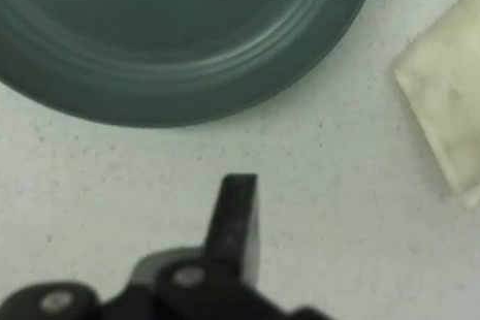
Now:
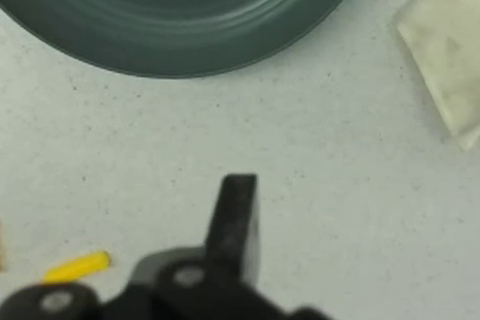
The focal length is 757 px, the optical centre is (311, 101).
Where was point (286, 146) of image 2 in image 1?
[272, 204]
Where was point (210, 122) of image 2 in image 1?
[189, 177]
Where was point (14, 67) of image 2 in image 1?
out of view
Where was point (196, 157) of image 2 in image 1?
[174, 216]
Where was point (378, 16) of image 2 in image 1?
[373, 63]
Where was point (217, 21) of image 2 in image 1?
[200, 66]
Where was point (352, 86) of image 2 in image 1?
[345, 138]
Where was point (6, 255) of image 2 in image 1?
out of view
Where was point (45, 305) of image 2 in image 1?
on the gripper
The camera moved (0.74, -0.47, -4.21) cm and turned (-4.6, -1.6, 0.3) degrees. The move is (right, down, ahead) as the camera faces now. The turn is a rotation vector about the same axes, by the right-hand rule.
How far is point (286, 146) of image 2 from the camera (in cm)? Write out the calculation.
Same point in image 1: (272, 204)
Lens distortion: small
With the camera's turn undone = (272, 204) rotated by (4.6, 1.6, -0.3) degrees = (294, 143)
Disparity in x = 294 - 286 = 8 px, too small to triangulate
Depth by eye: about 57.7 cm
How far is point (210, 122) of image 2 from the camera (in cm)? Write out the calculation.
Same point in image 1: (189, 177)
Lens distortion: small
With the camera's turn undone = (189, 177) rotated by (4.6, 1.6, -0.3) degrees = (211, 116)
Disparity in y = 116 - 122 = -6 px, too small to triangulate
Depth by eye: about 55.8 cm
